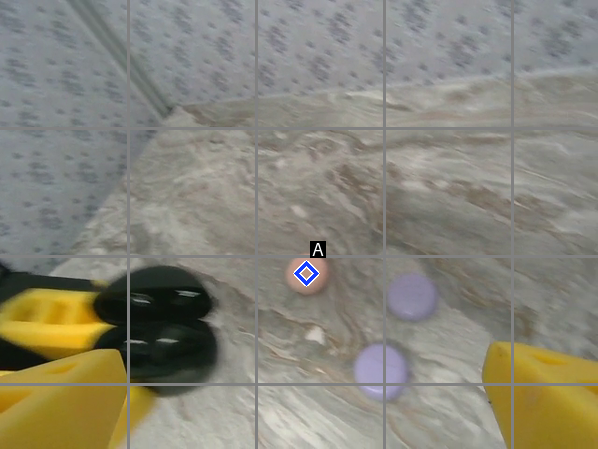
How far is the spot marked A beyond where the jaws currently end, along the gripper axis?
About 28.7 cm, forward only.
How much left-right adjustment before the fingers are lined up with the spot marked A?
For the spot marked A: 0.8 cm right.
